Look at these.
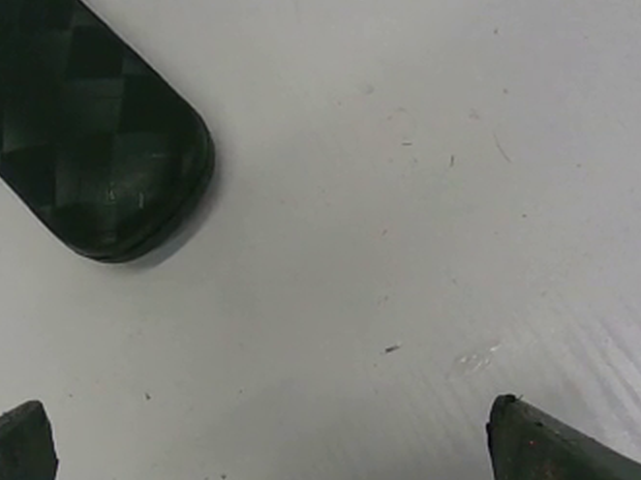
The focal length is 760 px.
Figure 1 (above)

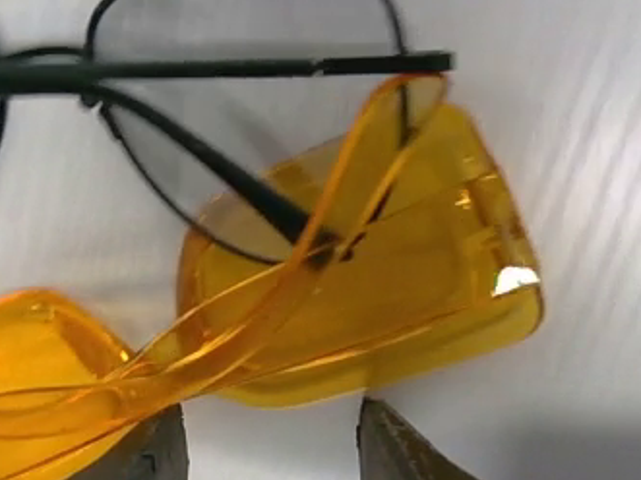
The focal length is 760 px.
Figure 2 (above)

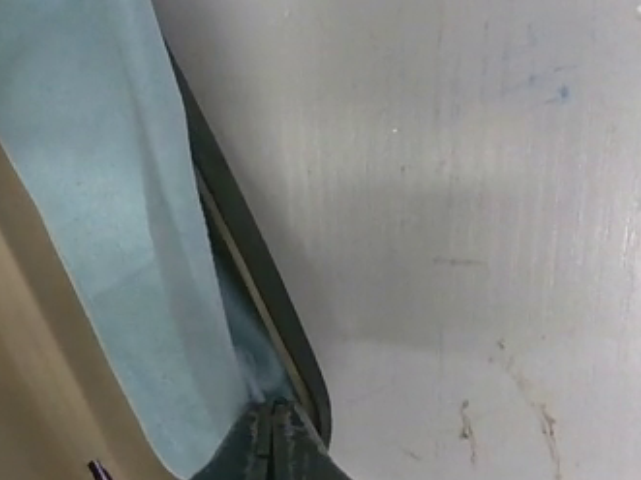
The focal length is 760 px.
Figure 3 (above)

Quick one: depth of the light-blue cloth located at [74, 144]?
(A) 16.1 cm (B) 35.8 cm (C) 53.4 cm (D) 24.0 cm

(A)

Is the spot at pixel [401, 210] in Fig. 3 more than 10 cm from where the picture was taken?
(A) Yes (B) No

(A)

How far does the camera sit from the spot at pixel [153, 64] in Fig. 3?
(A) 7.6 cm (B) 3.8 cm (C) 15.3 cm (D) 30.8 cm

(C)

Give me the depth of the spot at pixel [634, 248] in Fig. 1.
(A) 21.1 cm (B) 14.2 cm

(A)

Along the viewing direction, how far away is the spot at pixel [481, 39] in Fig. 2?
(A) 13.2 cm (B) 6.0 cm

(A)

